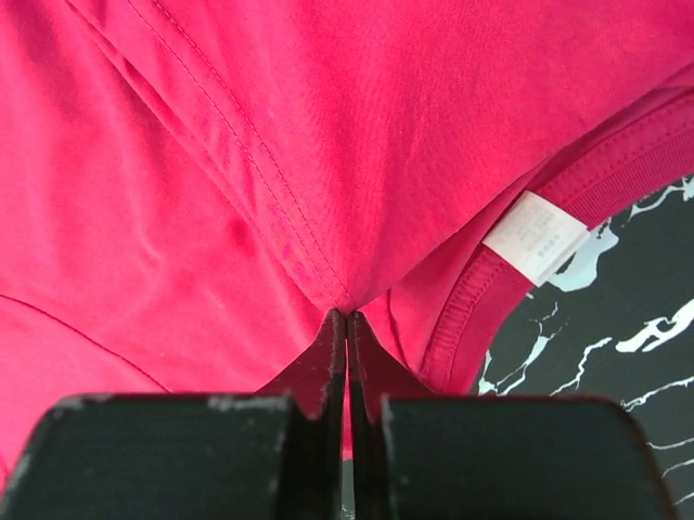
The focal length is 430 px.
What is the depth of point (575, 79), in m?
0.135
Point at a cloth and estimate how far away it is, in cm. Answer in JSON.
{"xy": [218, 165], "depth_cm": 15.9}
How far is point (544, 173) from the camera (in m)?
0.155
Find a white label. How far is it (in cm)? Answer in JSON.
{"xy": [536, 237], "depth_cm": 15.6}
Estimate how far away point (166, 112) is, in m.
0.160
